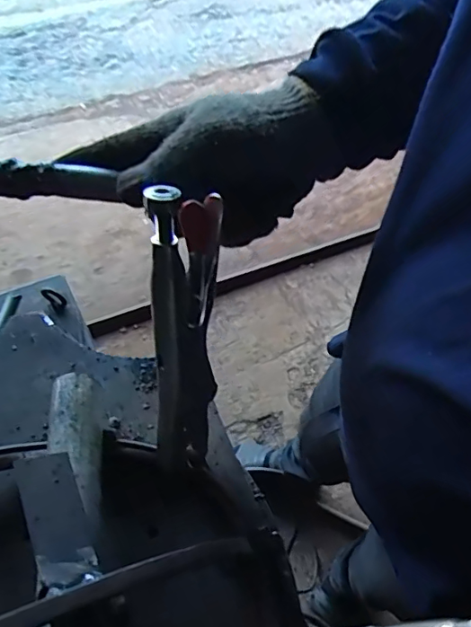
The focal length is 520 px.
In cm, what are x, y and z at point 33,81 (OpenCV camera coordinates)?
(-76.6, -87.1, 224.1)

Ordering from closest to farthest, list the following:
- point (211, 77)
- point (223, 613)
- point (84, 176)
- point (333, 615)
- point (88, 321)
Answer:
1. point (223, 613)
2. point (84, 176)
3. point (333, 615)
4. point (88, 321)
5. point (211, 77)

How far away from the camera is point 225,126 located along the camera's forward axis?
31.3cm

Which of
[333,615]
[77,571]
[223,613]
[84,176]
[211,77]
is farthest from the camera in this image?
[211,77]

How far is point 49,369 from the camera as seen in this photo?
0.398 meters

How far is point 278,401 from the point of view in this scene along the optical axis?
1284 millimetres

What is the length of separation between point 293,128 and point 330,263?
119.3cm

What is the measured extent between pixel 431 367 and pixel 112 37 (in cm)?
260.2

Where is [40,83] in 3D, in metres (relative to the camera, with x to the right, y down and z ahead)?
(-0.737, -0.860, 2.233)

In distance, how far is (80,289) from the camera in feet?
4.894

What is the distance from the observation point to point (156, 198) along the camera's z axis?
22.6cm

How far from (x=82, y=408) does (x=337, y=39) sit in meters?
0.276

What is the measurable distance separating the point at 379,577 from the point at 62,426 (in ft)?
1.394

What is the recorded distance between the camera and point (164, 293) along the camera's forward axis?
252 millimetres

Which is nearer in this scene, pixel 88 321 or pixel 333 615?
pixel 333 615

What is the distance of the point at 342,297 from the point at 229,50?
61.90 inches

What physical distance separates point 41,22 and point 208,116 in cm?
261.4

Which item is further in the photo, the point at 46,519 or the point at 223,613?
the point at 223,613

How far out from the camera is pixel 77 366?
39.9 centimetres

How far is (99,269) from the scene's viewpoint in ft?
5.119

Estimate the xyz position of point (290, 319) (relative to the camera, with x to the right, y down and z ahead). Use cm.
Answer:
(15.2, 2.1, 141.7)

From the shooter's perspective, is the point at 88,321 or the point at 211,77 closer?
the point at 88,321

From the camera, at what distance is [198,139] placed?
313mm
